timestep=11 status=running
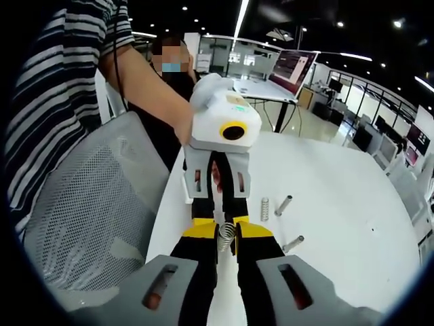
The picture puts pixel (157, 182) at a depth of 28.8 cm.
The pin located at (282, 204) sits 25.0 cm from the camera.
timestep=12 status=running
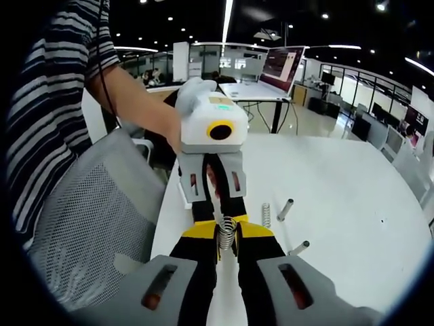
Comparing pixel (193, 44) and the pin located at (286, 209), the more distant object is pixel (193, 44).
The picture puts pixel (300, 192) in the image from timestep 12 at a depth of 31.3 cm.
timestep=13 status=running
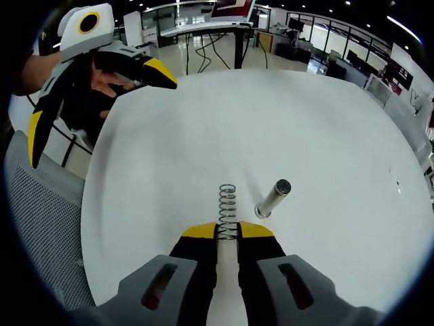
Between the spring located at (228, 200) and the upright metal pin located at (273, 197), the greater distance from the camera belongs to the spring.
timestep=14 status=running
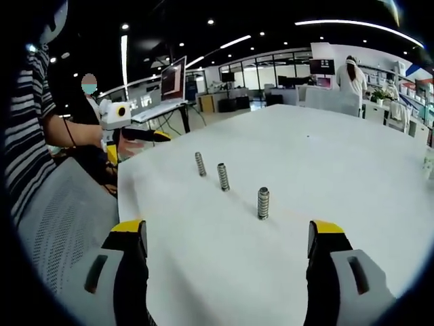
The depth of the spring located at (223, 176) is 26.7 cm.
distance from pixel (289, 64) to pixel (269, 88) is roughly 145.6 cm
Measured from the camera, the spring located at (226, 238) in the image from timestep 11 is 11.2 cm away.
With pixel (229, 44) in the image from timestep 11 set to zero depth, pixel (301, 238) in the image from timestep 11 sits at -374.3 cm.
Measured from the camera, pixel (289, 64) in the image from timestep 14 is 411.4 cm away.
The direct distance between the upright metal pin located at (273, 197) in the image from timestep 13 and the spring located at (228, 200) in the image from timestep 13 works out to 5.8 cm.
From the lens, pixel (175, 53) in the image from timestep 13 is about 294.0 cm away.
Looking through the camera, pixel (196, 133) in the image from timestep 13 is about 20.0 cm away.
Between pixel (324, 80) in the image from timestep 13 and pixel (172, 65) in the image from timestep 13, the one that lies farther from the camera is pixel (172, 65) in the image from timestep 13.
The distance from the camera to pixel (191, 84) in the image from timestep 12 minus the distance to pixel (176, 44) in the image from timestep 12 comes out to -361.6 cm.
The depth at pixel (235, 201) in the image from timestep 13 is 14.2 cm.
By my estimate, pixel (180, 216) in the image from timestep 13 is 13.2 cm from the camera.
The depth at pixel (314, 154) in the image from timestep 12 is 45.7 cm.
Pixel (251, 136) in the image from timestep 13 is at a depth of 19.7 cm.
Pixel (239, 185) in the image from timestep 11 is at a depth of 17.2 cm.
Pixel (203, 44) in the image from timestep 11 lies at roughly 400.2 cm from the camera.
